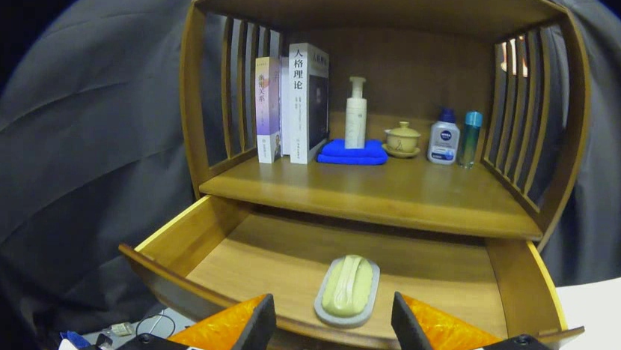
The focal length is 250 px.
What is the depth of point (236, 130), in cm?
44.4
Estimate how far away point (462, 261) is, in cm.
38.0
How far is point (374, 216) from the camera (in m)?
0.298
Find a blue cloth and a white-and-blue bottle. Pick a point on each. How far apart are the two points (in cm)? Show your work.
Blue cloth: at (336, 154), depth ≈ 46.2 cm
White-and-blue bottle: at (445, 133), depth ≈ 45.8 cm
Gap in the image plane ≈ 23.3 cm
Depth gap = 46.2 - 45.8 = 0.4 cm
Distance = √(gap in the image plane² + depth gap²) = √(23.3² + 0.4²) = 23.3 cm
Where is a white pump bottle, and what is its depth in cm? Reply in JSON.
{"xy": [355, 111], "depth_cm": 47.2}
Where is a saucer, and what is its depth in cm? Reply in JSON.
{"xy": [409, 156], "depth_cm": 50.8}
